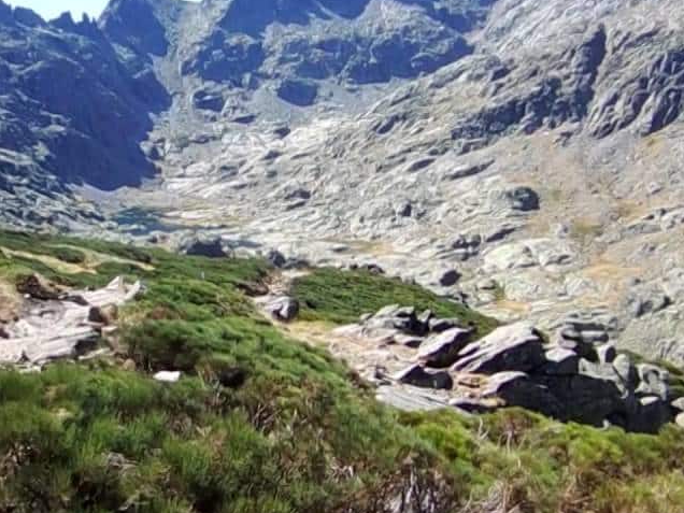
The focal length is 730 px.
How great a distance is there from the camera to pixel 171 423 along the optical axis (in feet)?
22.8

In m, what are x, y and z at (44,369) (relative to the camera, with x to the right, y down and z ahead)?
(-3.62, 1.37, 8.74)

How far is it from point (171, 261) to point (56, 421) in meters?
63.6

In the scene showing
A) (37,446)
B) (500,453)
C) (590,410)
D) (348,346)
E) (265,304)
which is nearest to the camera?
(37,446)

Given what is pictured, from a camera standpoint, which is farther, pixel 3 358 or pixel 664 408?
pixel 664 408

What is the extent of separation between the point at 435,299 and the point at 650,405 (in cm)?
4584

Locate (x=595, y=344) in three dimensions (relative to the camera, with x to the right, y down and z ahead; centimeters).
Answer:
(1200, 418, 3620)

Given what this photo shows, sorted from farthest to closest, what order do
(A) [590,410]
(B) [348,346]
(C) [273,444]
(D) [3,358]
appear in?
(B) [348,346], (A) [590,410], (D) [3,358], (C) [273,444]

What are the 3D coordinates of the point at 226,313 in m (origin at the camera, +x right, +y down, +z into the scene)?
(-4.67, 2.29, 29.26)

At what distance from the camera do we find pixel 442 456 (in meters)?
10.4

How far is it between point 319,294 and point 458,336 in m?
30.2

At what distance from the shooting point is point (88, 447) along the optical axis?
18.6 ft

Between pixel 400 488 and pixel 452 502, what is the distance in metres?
0.58

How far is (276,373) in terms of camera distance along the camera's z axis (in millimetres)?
15875

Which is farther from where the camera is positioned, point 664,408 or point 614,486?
point 664,408

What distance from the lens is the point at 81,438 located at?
589 centimetres

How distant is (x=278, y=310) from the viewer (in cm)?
3904

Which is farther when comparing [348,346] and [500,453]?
[348,346]

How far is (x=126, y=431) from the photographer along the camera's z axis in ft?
20.3

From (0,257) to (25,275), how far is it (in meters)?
11.4

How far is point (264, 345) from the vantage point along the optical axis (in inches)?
816

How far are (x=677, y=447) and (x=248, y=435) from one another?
44.2 feet

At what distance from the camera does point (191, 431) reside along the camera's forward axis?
269 inches
